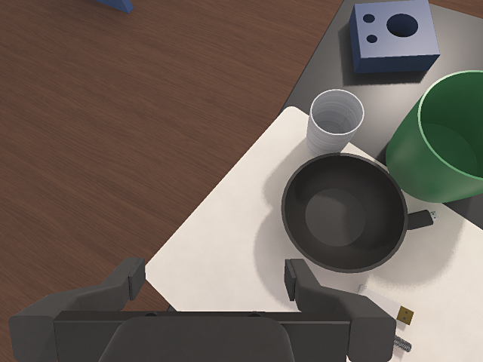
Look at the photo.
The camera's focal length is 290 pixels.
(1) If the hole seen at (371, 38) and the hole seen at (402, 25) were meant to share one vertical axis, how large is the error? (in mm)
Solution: approximately 38 millimeters
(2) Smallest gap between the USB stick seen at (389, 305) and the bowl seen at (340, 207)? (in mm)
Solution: approximately 22 millimeters
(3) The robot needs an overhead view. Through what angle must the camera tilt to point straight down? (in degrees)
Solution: approximately 19°
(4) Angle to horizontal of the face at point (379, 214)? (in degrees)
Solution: approximately 46°
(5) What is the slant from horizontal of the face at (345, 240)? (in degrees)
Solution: approximately 1°
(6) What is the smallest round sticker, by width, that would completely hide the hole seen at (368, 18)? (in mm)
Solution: approximately 13 millimeters
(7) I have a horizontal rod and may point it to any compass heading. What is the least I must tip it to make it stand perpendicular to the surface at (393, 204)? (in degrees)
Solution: approximately 20°
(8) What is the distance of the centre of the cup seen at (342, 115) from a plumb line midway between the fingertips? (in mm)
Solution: approximately 161 millimeters
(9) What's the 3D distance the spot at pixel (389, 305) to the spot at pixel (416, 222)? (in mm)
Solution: approximately 81 millimeters
